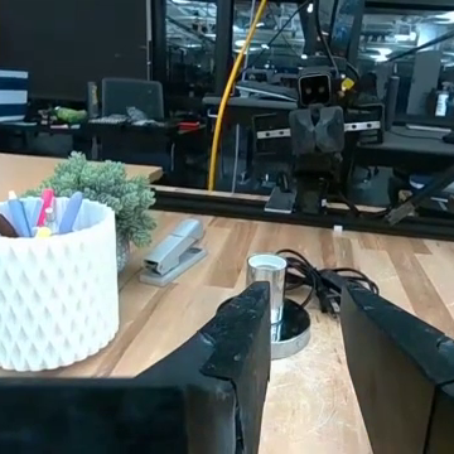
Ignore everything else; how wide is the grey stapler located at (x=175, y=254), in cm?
around 5.0cm

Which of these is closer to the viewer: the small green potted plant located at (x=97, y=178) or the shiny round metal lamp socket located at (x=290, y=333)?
the shiny round metal lamp socket

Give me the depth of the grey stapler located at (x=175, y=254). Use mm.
around 519mm

